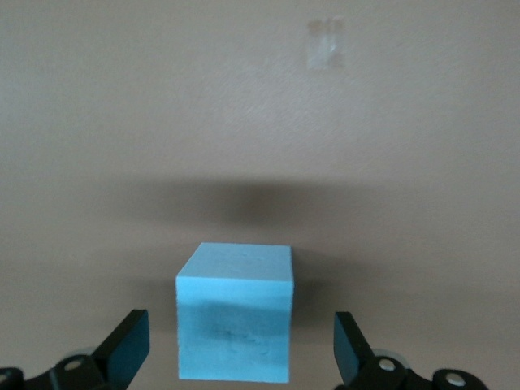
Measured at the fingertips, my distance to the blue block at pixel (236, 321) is 0.3 inches.
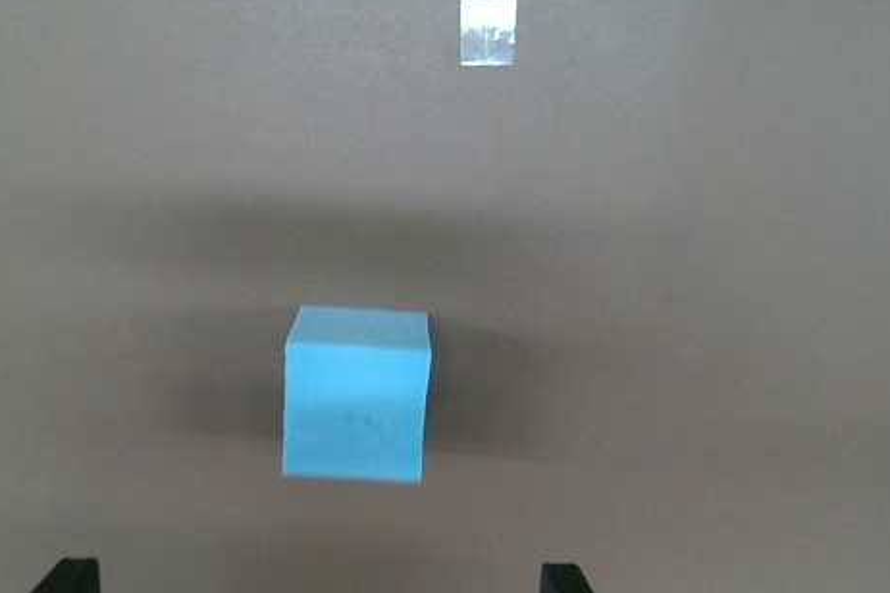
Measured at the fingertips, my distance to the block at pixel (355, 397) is 5.5 inches.
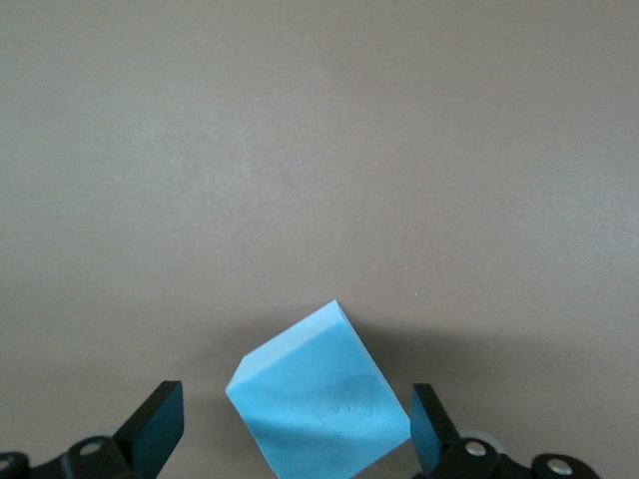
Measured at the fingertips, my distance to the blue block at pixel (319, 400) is 0.5 inches.
